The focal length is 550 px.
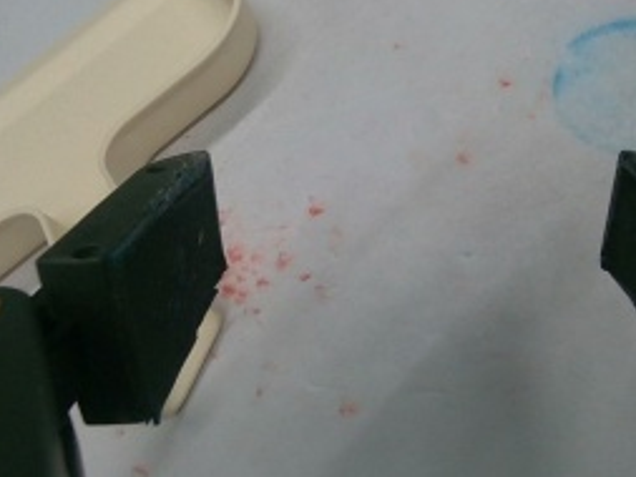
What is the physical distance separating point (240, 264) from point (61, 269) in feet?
0.294

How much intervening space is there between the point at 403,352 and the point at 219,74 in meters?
0.115

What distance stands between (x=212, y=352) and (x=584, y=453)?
0.097 m

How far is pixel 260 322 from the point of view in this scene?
15.4 cm

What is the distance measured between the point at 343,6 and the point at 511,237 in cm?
11.4

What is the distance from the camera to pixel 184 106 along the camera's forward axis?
190 mm

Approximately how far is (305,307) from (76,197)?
0.334 ft

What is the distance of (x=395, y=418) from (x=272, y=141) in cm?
9.7

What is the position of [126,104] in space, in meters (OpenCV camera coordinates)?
(-0.072, -0.052, 0.217)

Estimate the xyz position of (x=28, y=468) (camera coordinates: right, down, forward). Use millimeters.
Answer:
(-26, 21, 53)

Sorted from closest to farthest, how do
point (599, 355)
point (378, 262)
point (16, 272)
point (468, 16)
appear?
point (599, 355), point (378, 262), point (468, 16), point (16, 272)

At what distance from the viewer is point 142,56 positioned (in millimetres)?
228

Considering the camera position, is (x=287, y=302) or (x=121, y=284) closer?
(x=121, y=284)

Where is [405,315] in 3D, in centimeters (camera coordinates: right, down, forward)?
(2.3, 2.0, 13.9)

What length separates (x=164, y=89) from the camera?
0.181 m

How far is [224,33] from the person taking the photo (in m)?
0.185

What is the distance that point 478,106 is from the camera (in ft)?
0.519

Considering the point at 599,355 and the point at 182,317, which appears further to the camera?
the point at 599,355

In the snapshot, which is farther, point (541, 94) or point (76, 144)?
point (76, 144)

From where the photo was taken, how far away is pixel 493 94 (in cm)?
15.8

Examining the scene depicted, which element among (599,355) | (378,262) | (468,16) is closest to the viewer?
(599,355)

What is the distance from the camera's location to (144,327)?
0.082 m

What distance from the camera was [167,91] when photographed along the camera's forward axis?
0.181 metres
